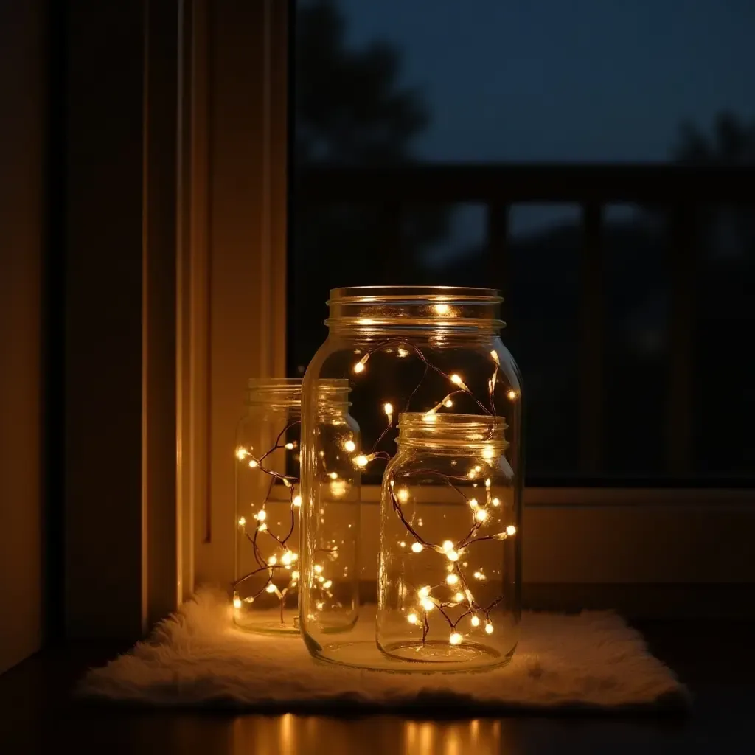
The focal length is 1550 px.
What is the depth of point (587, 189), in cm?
103.7
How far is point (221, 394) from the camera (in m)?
0.818
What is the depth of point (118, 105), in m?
0.727
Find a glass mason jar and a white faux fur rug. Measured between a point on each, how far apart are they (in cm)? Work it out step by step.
Glass mason jar: pixel (384, 385), depth ≈ 75.4 cm
White faux fur rug: pixel (318, 686), depth ≈ 64.9 cm
Gap in the image plane ≈ 12.8 cm
Depth gap = 75.4 - 64.9 = 10.5 cm
Total distance = √(gap in the image plane² + depth gap²) = √(12.8² + 10.5²) = 16.6 cm
